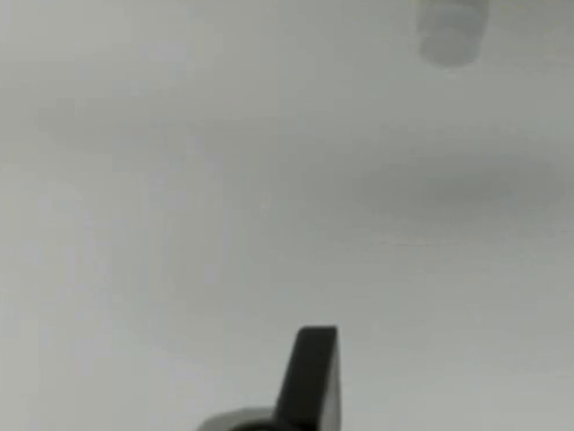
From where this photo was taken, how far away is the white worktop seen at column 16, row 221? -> 0.382 m
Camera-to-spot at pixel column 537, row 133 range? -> 0.313 m
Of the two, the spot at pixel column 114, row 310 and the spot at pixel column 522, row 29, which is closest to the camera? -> the spot at pixel column 522, row 29
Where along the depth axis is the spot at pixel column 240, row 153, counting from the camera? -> 0.343 m
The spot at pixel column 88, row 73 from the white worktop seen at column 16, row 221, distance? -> 0.080 m
